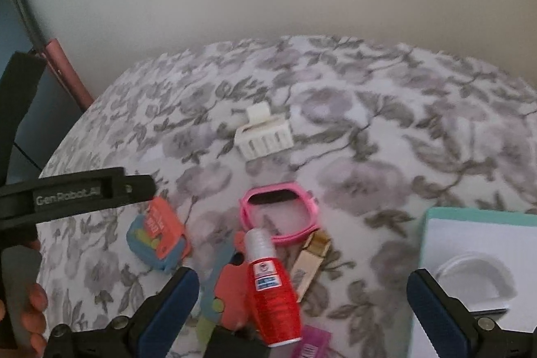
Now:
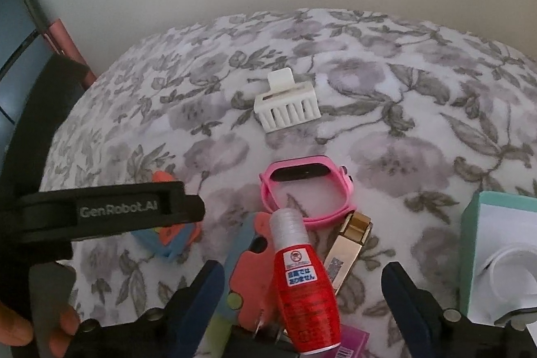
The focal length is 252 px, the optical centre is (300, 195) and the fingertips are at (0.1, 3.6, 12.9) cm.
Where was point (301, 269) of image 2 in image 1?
[267, 277]
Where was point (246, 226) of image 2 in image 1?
[228, 243]
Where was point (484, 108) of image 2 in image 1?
[447, 127]
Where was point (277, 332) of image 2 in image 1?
[251, 331]
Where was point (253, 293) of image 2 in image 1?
[233, 299]
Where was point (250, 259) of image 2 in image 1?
[230, 271]
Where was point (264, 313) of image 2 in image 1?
[242, 315]
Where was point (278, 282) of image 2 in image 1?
[251, 289]
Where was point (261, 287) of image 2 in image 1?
[239, 293]
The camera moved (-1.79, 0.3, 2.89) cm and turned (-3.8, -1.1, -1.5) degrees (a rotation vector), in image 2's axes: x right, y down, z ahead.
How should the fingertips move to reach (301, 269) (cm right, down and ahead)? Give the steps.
Match in image 1: (267, 277)
Lens distortion: too large to triangulate
Estimated depth: about 11.5 cm
Right of the camera = (x - centre x) * depth / focal length = (301 - 300) * 11.5 / 252 = 0.0 cm
Down from the camera = (y - centre y) * depth / focal length = (269 - 195) * 11.5 / 252 = 3.4 cm
Offset = (right, down, depth) - fingertips = (0.0, 3.4, 11.5) - (0.1, 3.6, 12.9) = (-0.1, -0.2, -1.4) cm
If I closed now, would that point be between the fingertips? yes
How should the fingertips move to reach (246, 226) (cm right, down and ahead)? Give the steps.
Match in image 1: (228, 243)
Lens distortion: too large to triangulate
Estimated depth: about 15.6 cm
Right of the camera = (x - centre x) * depth / focal length = (246 - 300) * 15.6 / 252 = -3.3 cm
Down from the camera = (y - centre y) * depth / focal length = (226 - 195) * 15.6 / 252 = 1.9 cm
Offset = (right, down, depth) - fingertips = (-3.3, 1.9, 15.6) - (0.1, 3.6, 12.9) = (-3.4, -1.7, 2.7) cm
If I closed now, would that point be between the fingertips? no
